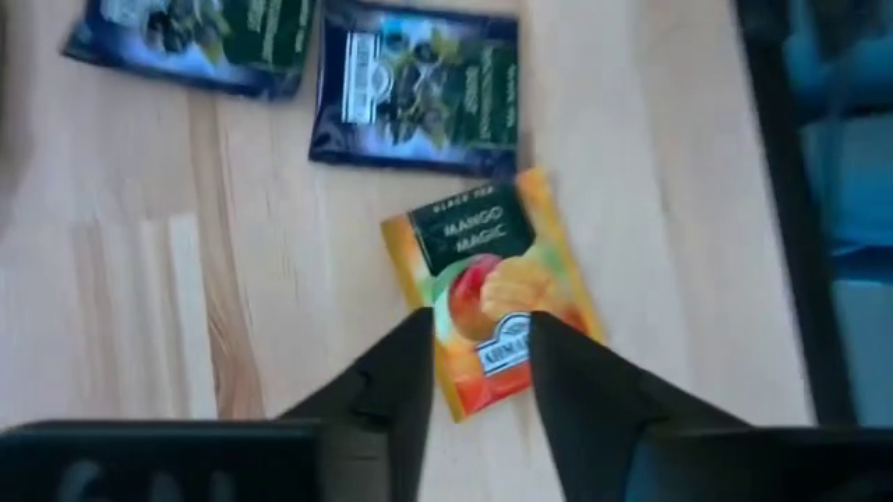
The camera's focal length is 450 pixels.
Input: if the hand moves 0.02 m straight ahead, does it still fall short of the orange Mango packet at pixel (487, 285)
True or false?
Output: True
